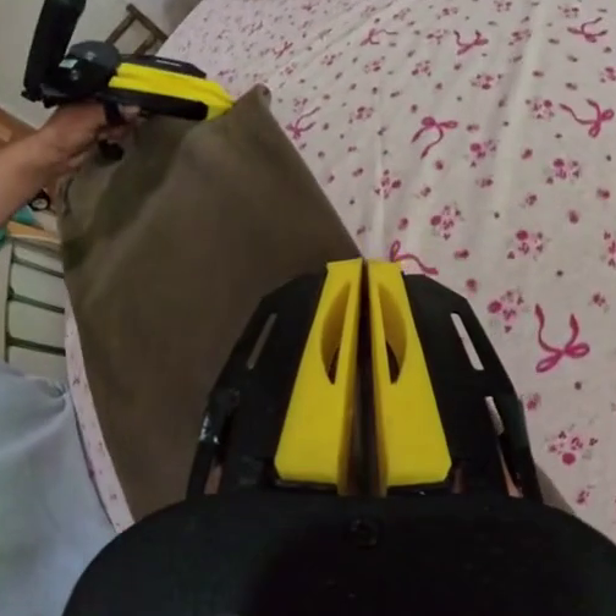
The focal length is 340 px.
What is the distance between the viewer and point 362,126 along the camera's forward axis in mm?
213

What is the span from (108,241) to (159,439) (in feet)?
0.714

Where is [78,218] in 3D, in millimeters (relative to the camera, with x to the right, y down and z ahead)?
(-306, -108, 393)

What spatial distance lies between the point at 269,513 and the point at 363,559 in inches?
0.66

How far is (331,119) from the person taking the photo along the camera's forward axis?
23.1 centimetres

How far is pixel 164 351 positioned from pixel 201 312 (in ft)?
0.157

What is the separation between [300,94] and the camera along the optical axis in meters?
0.259

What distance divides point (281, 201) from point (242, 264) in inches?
1.85

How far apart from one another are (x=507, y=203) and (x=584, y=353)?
3.30 inches

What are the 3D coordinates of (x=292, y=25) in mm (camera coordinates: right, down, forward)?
(-29, -315, 306)

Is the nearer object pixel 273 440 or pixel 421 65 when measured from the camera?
pixel 273 440

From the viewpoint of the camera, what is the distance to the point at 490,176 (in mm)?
157

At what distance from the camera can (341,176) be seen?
212mm

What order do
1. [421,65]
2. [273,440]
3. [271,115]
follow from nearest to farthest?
[273,440] → [421,65] → [271,115]

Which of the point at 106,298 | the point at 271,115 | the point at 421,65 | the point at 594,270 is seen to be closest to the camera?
the point at 594,270

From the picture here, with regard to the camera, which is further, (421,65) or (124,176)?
(124,176)

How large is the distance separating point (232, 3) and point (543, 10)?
1.715ft

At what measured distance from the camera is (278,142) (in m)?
0.230

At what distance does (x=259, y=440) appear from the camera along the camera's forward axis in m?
0.070

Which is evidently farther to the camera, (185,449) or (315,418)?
(185,449)

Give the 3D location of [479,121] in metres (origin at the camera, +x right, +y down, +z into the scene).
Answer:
(0.099, -0.109, 0.166)

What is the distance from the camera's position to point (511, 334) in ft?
0.453

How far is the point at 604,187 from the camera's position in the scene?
12.1cm
